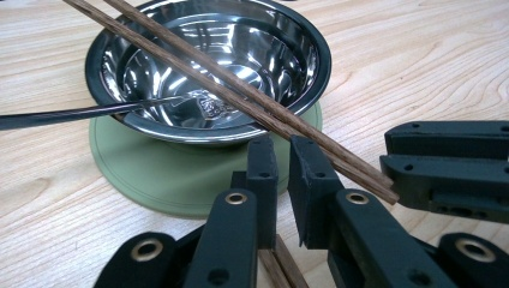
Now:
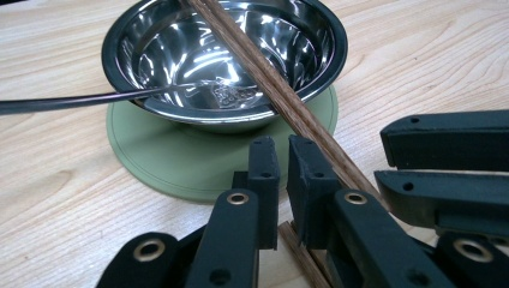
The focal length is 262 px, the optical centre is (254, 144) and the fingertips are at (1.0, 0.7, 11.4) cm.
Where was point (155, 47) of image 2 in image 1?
[139, 59]
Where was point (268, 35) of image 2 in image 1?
[255, 49]
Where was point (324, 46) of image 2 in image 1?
[309, 63]
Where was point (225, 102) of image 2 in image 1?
[210, 114]
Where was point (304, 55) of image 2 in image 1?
[291, 70]
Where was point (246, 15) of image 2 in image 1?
[233, 28]
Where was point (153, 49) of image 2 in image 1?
[137, 61]
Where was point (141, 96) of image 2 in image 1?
[121, 111]
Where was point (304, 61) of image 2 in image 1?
[291, 76]
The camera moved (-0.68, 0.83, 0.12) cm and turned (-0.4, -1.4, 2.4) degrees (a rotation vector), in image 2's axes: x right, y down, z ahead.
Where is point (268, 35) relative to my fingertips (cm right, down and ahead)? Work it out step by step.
In image 1: (255, 49)
Lens distortion: small
Without the rotation = (255, 49) rotated by (0.4, 1.4, -2.4) degrees = (257, 47)
Shift in y = 47 - 35 = 12 px
Pixels from centre = 47 - 144 = -97 px
Depth = (focal length · move down - pixels from centre · move ahead) / shift = (262 · 0.83 - (-97) · 0.12) / 12 = (217.46 - (-11.64)) / 12 = 229.1 / 12 = 19.1 cm
Right of the camera = (x - centre x) · depth / focal length = (268 - 254) · 19.1 / 262 = 1.0 cm
Down from the camera = (y - centre y) · depth / focal length = (35 - 144) · 19.1 / 262 = -7.9 cm
Offset = (right, down, depth) - fingertips = (1.0, -7.9, 19.1) - (1.0, 0.7, 11.4) = (0.0, -8.6, 7.7) cm
Is that point where the fingertips would close? no
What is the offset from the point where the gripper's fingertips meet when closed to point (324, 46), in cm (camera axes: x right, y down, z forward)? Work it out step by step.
In image 1: (309, 63)
Lens distortion: small
Without the rotation = (309, 63) rotated by (0.4, 1.4, -2.4) degrees = (312, 58)
Shift in x = 312 - 324 = -12 px
Pixels from centre = 312 - 254 = 58 px
Depth = (focal length · move right - pixels from centre · move ahead) / shift = (262 · (-0.68) - 58 · 0.12) / (-12) = (-178.16 - 6.96) / (-12) = -185.12 / (-12) = 15.4 cm
Right of the camera = (x - centre x) · depth / focal length = (324 - 254) · 15.4 / 262 = 4.1 cm
Down from the camera = (y - centre y) · depth / focal length = (46 - 144) · 15.4 / 262 = -5.8 cm
Offset = (right, down, depth) - fingertips = (4.1, -5.8, 15.4) - (1.0, 0.7, 11.4) = (3.1, -6.5, 4.0) cm
Is that point where the fingertips would close? no
